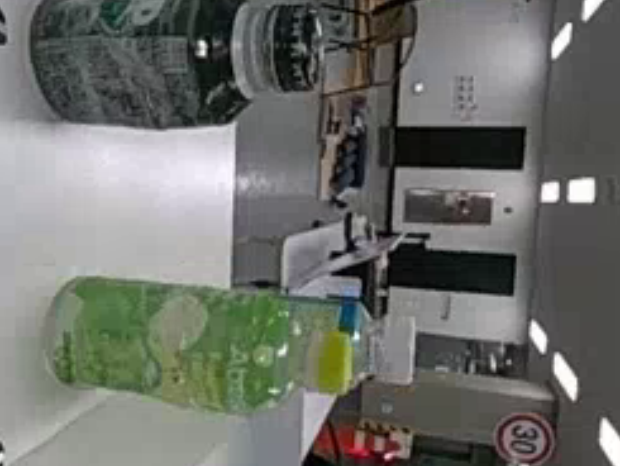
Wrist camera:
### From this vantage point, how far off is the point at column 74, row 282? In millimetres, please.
285 mm

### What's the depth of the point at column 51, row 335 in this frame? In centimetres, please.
27.1 cm

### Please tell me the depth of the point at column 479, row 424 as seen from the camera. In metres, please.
8.039 m

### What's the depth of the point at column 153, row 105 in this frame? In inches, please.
9.8 in

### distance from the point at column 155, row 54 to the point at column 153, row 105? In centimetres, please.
2.6 cm

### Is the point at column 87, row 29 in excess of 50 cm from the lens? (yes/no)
no

